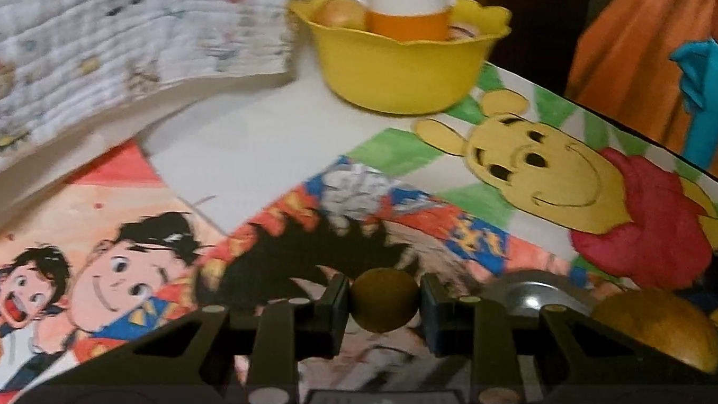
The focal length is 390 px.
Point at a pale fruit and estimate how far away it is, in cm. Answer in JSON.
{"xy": [341, 12], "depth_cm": 34.6}
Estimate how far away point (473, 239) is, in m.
0.265
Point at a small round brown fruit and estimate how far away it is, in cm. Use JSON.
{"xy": [385, 307], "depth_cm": 14.6}
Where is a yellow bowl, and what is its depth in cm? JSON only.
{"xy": [401, 70], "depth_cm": 33.0}
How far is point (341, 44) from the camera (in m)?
0.327
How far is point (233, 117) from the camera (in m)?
0.376
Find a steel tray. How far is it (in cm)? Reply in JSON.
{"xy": [529, 294], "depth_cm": 22.3}
